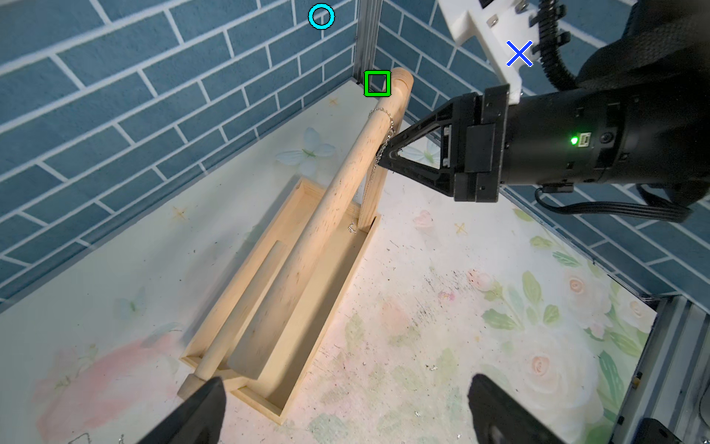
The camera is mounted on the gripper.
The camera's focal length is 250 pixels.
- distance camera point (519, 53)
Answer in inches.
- approx. 6.5 in
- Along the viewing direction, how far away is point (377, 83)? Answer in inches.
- approx. 24.0 in
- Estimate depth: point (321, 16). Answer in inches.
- approx. 17.4 in
